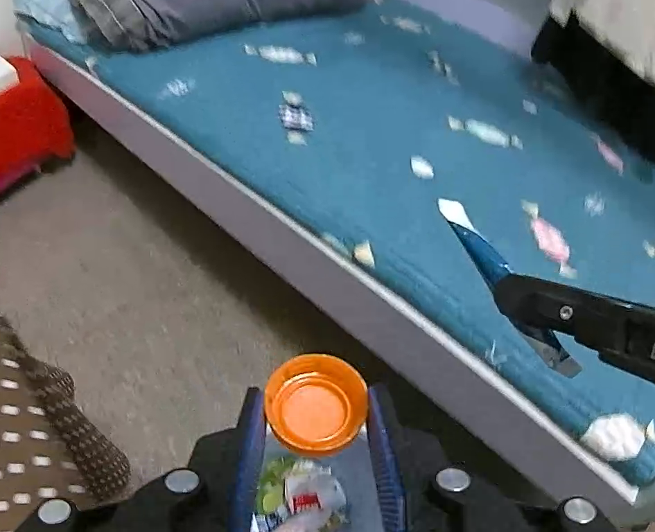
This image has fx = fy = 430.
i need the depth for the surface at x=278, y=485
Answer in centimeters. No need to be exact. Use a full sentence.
The camera is separated from the surface at x=278, y=485 by 71 centimeters.
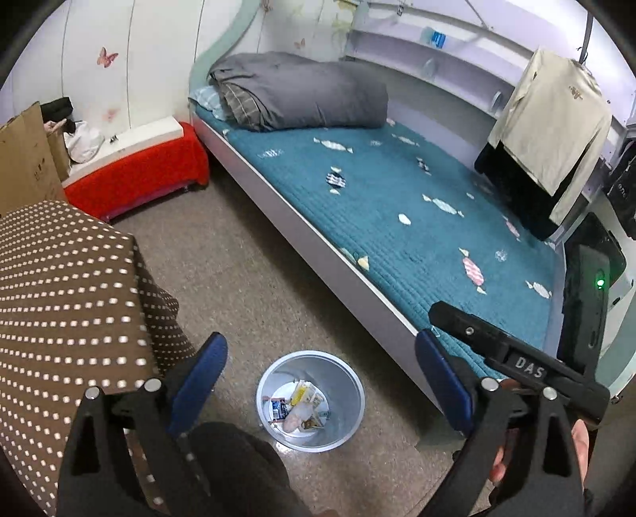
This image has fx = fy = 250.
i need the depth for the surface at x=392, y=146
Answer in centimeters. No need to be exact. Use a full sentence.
The camera is separated from the surface at x=392, y=146 by 108 centimeters.
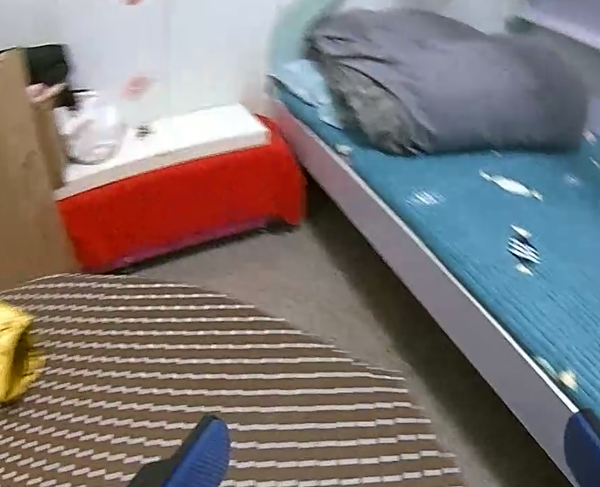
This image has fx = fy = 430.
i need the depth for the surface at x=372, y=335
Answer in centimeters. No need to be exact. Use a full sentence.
The camera is separated from the surface at x=372, y=335 by 118 centimeters.
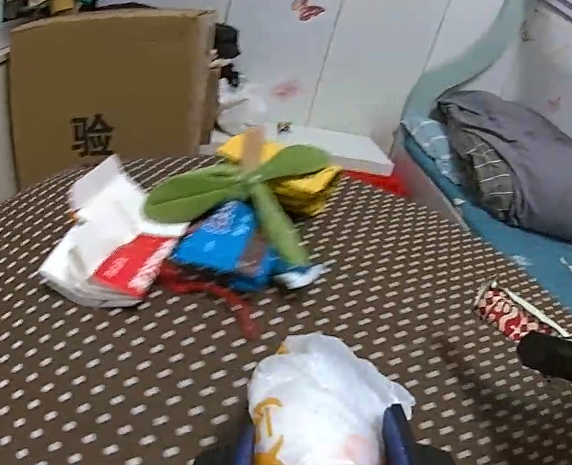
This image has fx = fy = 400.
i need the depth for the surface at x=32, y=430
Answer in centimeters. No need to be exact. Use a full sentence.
The camera is separated from the surface at x=32, y=430 by 14 centimeters.
